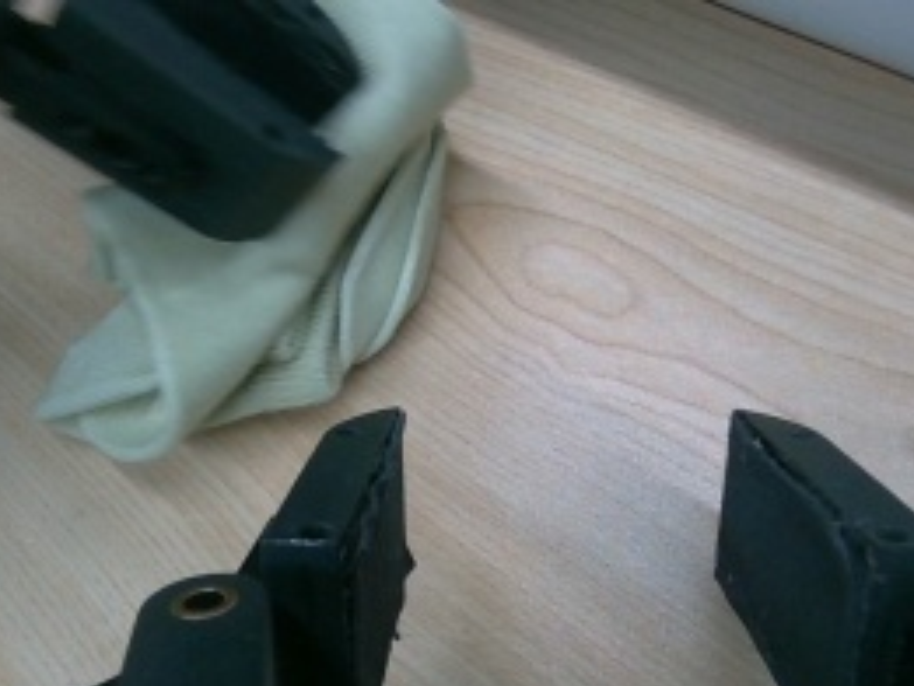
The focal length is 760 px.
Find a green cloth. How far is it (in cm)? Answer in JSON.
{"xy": [267, 299], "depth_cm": 13.4}
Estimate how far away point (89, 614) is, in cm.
14.5
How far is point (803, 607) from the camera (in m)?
0.078
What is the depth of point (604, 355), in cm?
14.1
